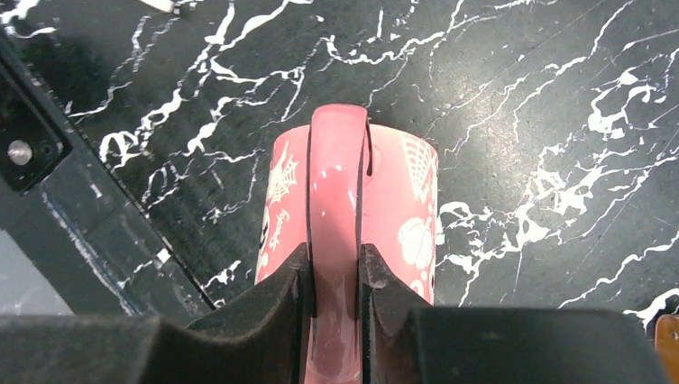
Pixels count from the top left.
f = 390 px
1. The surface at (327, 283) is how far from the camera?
It's about 12.4 cm away.
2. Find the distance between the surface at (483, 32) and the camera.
About 25.1 cm from the camera.
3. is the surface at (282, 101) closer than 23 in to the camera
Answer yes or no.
yes
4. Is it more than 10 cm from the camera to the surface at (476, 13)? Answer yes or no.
yes
